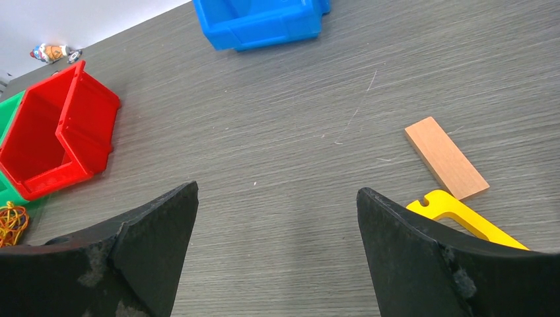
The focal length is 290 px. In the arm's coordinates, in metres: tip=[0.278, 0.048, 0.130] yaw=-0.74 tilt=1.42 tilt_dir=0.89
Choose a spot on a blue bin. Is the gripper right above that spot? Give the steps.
Blue bin: at (245, 24)
Going straight down, the gripper lands at: (333, 244)
Offset right in the image ≈ -0.069 m
Offset up in the image ≈ 0.257 m
Image right, in the arm's axes = (cos(yaw), sin(yaw)) = (cos(-0.74), sin(-0.74)) = (0.738, -0.674)
Image up, in the arm's axes = (-sin(yaw), cos(yaw)) = (0.674, 0.738)
Move = offset right · image right + offset up · image up = -0.069 · (0.738, -0.674) + 0.257 · (0.674, 0.738) = (0.122, 0.236) m
Goal = tip + move = (0.278, 0.048) + (0.122, 0.236) = (0.400, 0.284) m
Distance to move = √(0.122² + 0.236²) = 0.266 m
Lined up (within 0.02 m)? 0.266 ≥ 0.02, so no
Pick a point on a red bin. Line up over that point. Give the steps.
Red bin: at (74, 118)
Going straight down, the gripper lands at: (333, 244)
Offset right in the image ≈ -0.316 m
Offset up in the image ≈ 0.177 m
Image right, in the arm's axes = (cos(yaw), sin(yaw)) = (cos(-0.74), sin(-0.74)) = (0.738, -0.674)
Image up, in the arm's axes = (-sin(yaw), cos(yaw)) = (0.674, 0.738)
Move = offset right · image right + offset up · image up = -0.316 · (0.738, -0.674) + 0.177 · (0.674, 0.738) = (-0.114, 0.344) m
Goal = tip + move = (0.278, 0.048) + (-0.114, 0.344) = (0.164, 0.392) m
Distance to move = √((-0.114)² + 0.344²) = 0.362 m
Lined up before moving (within 0.02 m)? 0.362 ≥ 0.02, so no
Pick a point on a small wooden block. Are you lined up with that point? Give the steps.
Small wooden block: at (459, 178)
Going straight down, the gripper lands at: (333, 244)
Offset right in the image ≈ 0.106 m
Offset up in the image ≈ 0.036 m
Image right, in the arm's axes = (cos(yaw), sin(yaw)) = (cos(-0.74), sin(-0.74)) = (0.738, -0.674)
Image up, in the arm's axes = (-sin(yaw), cos(yaw)) = (0.674, 0.738)
Move = offset right · image right + offset up · image up = 0.106 · (0.738, -0.674) + 0.036 · (0.674, 0.738) = (0.102, -0.045) m
Goal = tip + move = (0.278, 0.048) + (0.102, -0.045) = (0.380, 0.003) m
Distance to move = √(0.102² + (-0.045)²) = 0.111 m
Lined up (within 0.02 m)? 0.111 ≥ 0.02, so no
